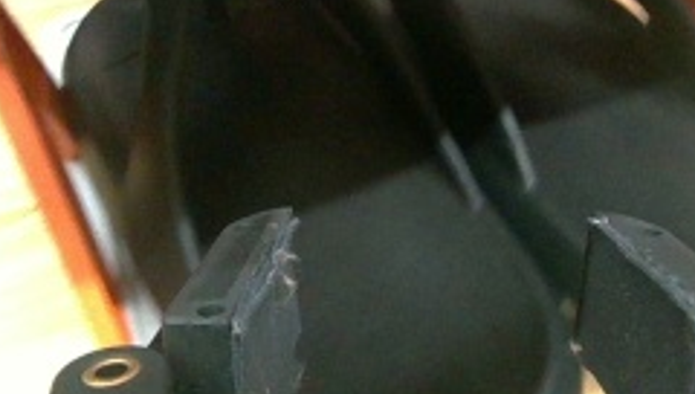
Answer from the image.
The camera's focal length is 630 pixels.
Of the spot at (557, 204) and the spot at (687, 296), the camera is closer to the spot at (687, 296).
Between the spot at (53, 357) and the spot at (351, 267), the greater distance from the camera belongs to the spot at (53, 357).
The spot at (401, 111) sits 19.9 centimetres from the camera.
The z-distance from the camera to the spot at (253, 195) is 18.0 centimetres.
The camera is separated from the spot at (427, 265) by 16.4 centimetres.
